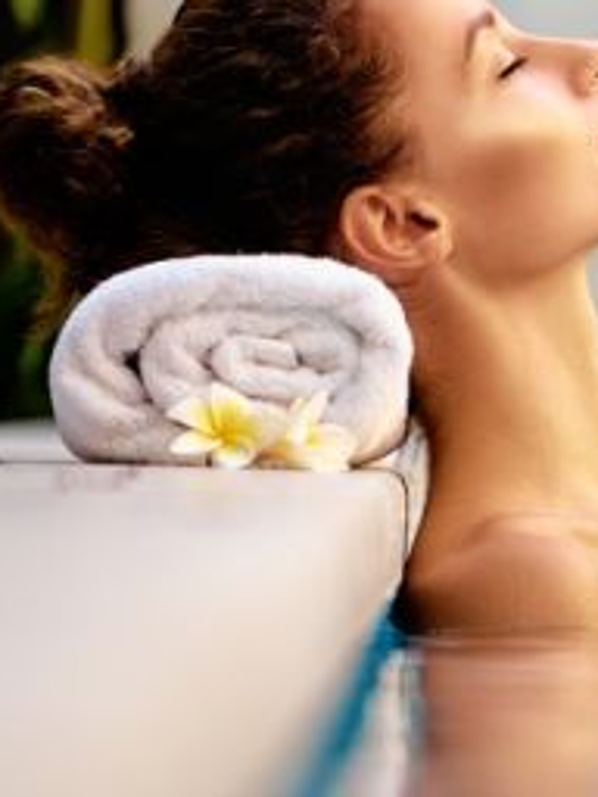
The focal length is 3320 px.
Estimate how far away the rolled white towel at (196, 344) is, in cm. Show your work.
Endpoints: (51, 356), (413, 356)
Physical span ≈ 26.3 cm
Span in the image = 413 - 51 = 362 px
Distance = focal length · physical span / span in the image = 3320 · 26.3 / 362 = 241.2 cm
